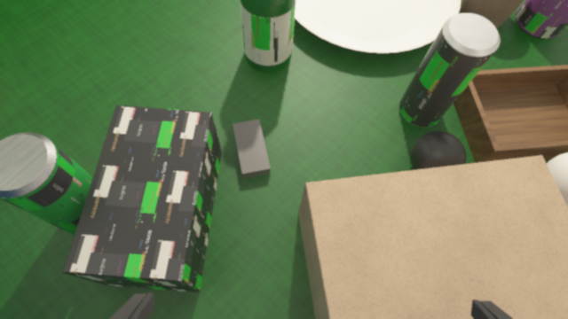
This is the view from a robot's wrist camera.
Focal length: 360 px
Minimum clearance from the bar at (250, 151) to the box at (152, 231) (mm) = 18
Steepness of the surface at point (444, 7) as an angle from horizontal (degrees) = 29
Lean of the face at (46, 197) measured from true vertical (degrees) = 0
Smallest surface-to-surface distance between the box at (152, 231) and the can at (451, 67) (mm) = 223
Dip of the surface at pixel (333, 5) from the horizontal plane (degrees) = 0
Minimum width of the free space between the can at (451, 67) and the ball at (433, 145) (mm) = 24
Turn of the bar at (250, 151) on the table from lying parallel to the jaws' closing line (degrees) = 76
